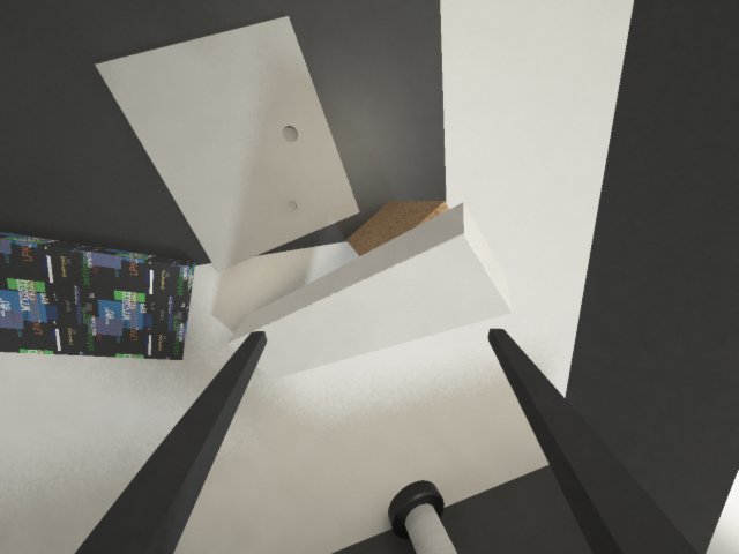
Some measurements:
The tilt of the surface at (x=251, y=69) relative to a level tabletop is 0°.
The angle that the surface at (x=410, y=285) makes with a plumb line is 50°.
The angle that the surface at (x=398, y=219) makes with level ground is 90°.
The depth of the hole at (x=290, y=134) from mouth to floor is 0.6 centimeters.
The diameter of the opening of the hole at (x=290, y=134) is 1.4 centimeters.
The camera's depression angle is 67°.
